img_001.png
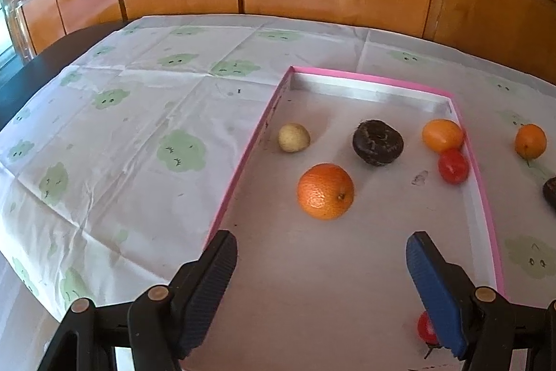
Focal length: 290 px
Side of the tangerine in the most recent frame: right.
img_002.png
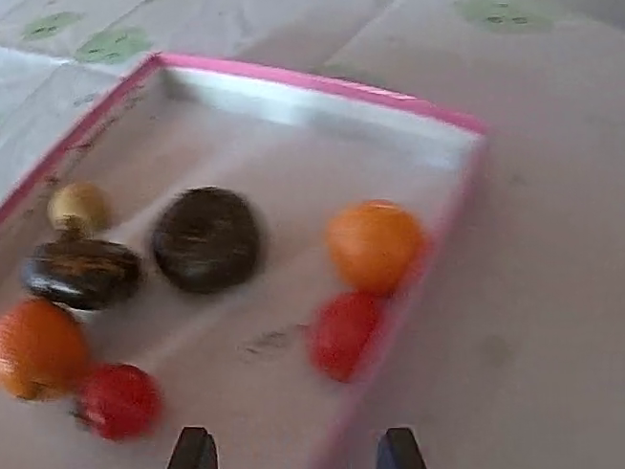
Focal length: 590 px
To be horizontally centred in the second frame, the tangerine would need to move right.
